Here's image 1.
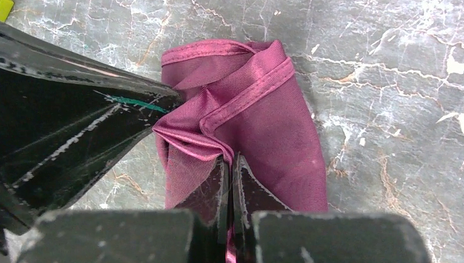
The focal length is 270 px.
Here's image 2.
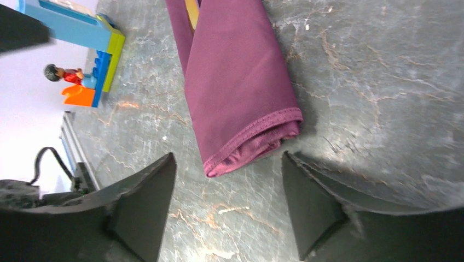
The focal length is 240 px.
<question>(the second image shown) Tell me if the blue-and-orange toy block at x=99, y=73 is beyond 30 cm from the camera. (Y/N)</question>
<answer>Y</answer>
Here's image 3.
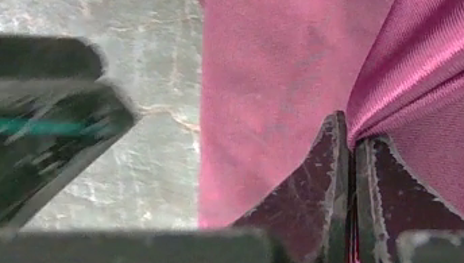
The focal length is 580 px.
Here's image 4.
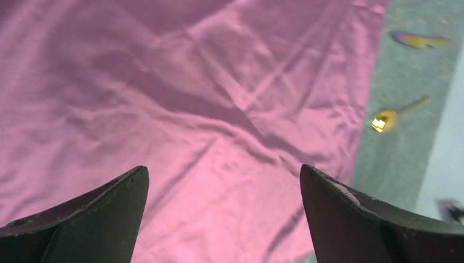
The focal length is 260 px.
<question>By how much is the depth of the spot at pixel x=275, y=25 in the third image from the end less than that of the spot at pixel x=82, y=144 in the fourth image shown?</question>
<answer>4.4 cm</answer>
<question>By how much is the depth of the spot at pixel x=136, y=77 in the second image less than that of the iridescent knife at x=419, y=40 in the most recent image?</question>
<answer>16.3 cm</answer>
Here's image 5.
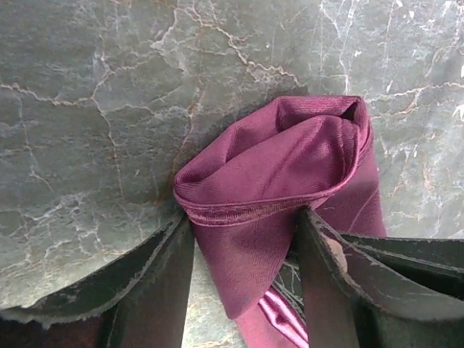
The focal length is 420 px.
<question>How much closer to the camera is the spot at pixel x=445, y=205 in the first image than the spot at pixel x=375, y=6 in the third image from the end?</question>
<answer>3.0 cm</answer>
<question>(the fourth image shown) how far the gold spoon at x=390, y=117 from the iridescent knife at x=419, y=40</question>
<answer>14.8 cm</answer>
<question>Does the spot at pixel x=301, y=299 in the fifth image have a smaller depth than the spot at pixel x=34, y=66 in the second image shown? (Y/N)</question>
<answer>Y</answer>
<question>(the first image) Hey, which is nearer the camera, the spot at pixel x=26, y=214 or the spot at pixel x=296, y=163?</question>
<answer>the spot at pixel x=26, y=214</answer>
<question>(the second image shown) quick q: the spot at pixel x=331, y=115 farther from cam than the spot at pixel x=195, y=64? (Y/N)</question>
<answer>N</answer>
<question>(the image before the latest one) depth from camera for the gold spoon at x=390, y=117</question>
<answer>48.1 cm</answer>
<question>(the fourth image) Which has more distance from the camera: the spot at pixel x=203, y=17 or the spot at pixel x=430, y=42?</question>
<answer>the spot at pixel x=430, y=42</answer>
